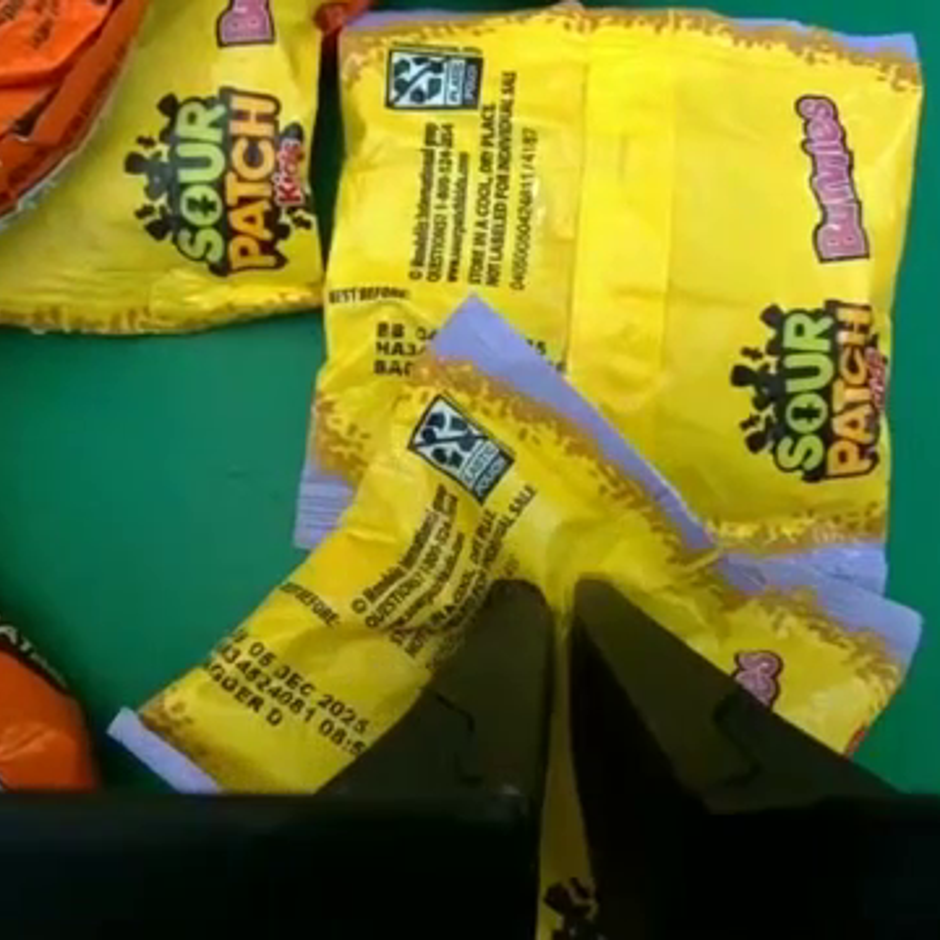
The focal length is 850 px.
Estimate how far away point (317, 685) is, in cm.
9.8
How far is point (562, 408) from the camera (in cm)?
10.4
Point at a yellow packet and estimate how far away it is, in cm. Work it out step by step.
Pixel: (630, 168)
Opposite edges: (330, 264), (892, 310)
Span in the image = sqrt((892 - 330)^2 + (310 - 264)^2) = 564 px
Physical span ≈ 7.3 cm
Distance from the camera = focal length * physical span / span in the image = 850 * 7.3 / 564 = 11.0 cm
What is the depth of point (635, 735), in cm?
6.9
